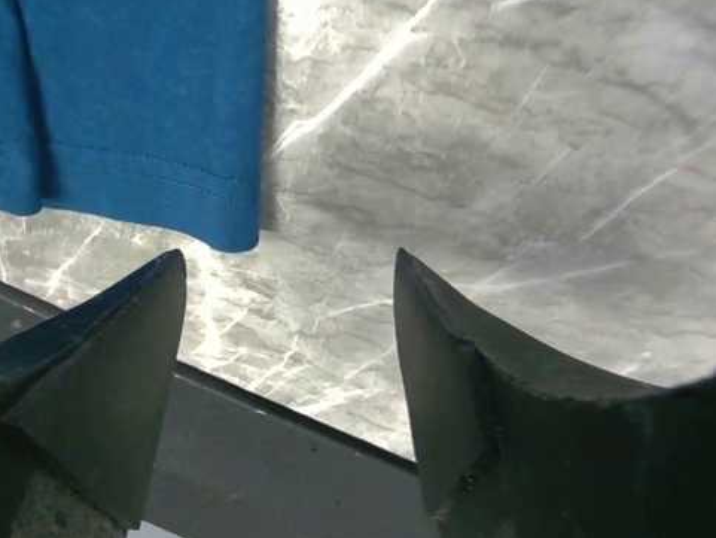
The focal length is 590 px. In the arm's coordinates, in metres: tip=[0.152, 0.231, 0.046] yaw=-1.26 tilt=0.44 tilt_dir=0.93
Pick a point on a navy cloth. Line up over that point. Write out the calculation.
Navy cloth: pixel (43, 8)
Where the gripper would land: (324, 196)
Offset right in the picture ≈ -0.081 m
Offset up in the picture ≈ 0.054 m
Picture right, in the arm's axes = (cos(yaw), sin(yaw)) = (cos(-1.26), sin(-1.26)) = (0.306, -0.952)
Picture up, in the arm's axes = (-sin(yaw), cos(yaw)) = (0.952, 0.306)
Move = offset right * picture right + offset up * picture up = -0.081 * (0.306, -0.952) + 0.054 * (0.952, 0.306) = (0.027, 0.094) m
Target = tip + move = (0.152, 0.231) + (0.027, 0.094) = (0.179, 0.325) m
Length of the move = sqrt(0.027^2 + 0.094^2) = 0.098 m
Lined up already (within 0.02 m)? 0.098 >= 0.02, so no
